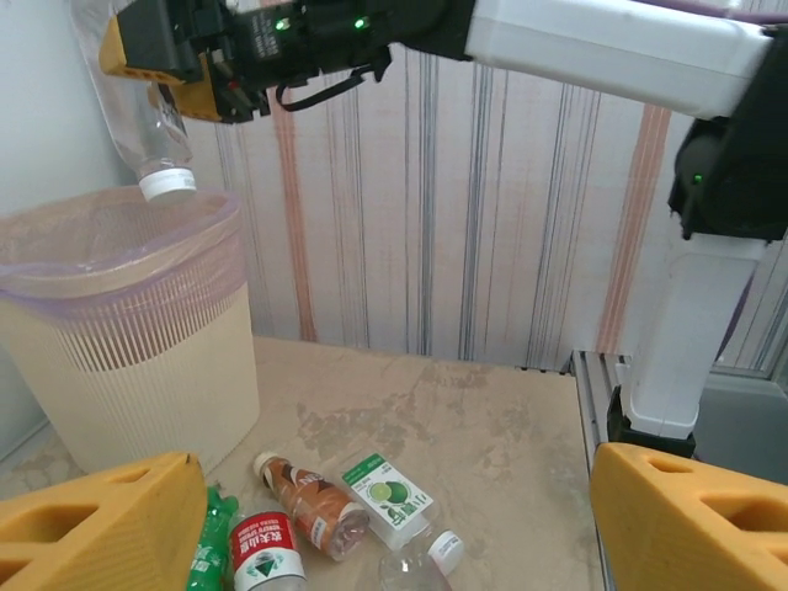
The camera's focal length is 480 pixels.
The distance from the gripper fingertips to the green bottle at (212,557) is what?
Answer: 17.1 inches.
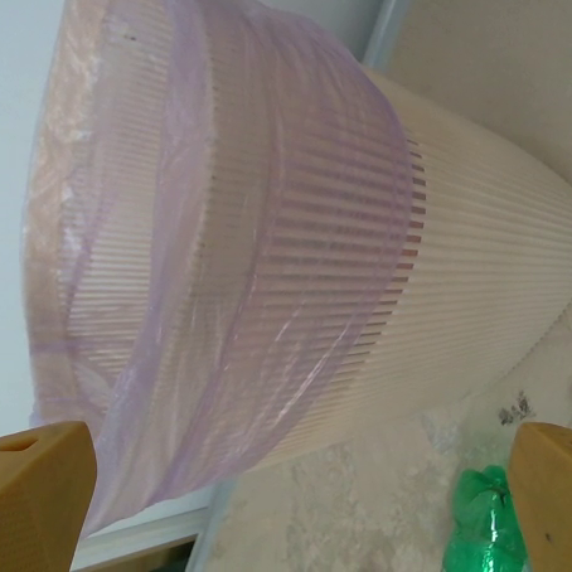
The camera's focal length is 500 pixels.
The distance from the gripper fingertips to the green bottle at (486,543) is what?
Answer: 11.9 inches.
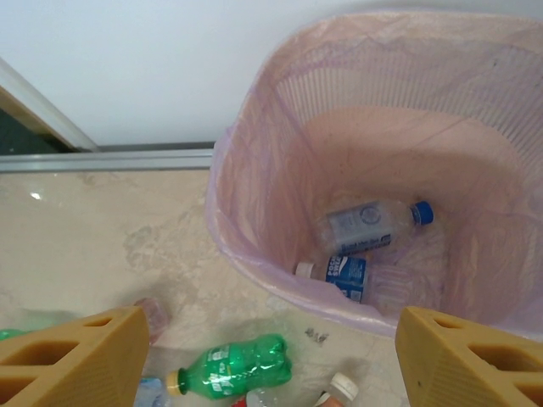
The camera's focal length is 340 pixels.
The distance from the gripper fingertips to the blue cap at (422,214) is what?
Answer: 16.7 inches.
